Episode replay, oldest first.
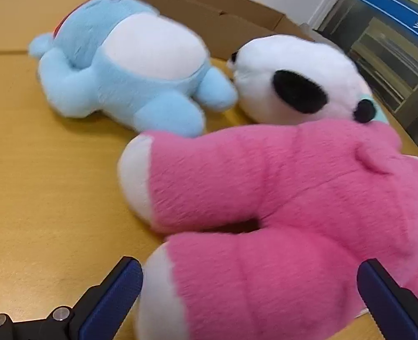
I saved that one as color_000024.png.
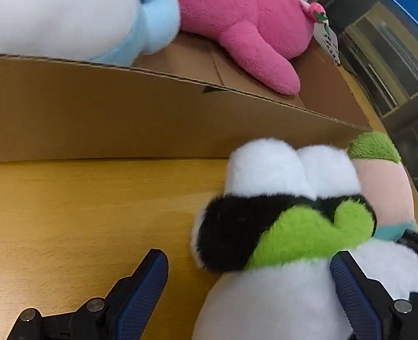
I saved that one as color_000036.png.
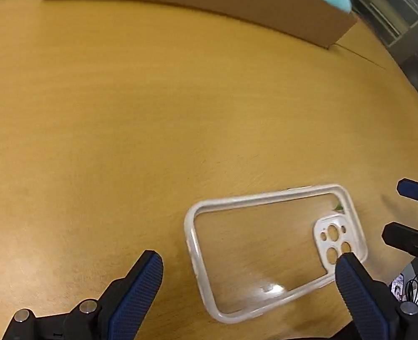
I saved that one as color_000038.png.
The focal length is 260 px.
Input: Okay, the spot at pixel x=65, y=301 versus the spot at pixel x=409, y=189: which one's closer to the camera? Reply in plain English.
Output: I'd say the spot at pixel x=65, y=301.
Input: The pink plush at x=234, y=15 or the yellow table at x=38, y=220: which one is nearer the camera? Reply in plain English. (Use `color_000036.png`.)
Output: The yellow table sits closer.
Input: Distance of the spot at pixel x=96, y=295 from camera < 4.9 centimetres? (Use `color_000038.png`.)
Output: nope
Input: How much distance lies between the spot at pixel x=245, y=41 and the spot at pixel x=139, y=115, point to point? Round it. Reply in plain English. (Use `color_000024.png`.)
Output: Just about 27 centimetres.
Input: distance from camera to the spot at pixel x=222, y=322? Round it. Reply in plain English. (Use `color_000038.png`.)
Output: Depth: 13 centimetres.
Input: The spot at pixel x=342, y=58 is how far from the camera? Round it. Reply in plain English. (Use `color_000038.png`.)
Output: I'd say 39 centimetres.
